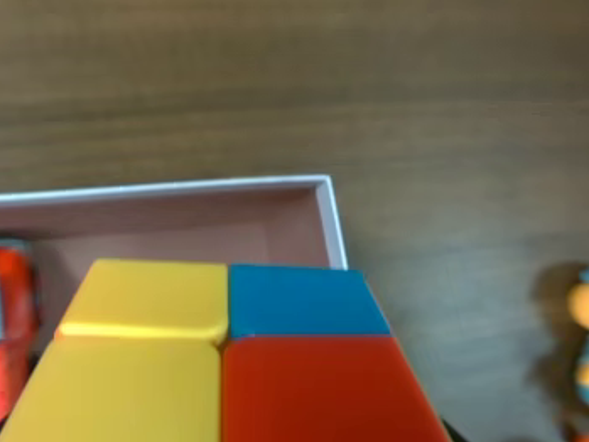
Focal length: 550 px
the depth at pixel 117,19? Around 0.308 m.
Looking at this photo, what's the depth of pixel 157,16? Around 0.317 m.
I'd like to know the distance between pixel 259,328 and pixel 490,299. Around 0.300 m.
Give me the range from the camera to pixel 535,414. Around 0.346 m.
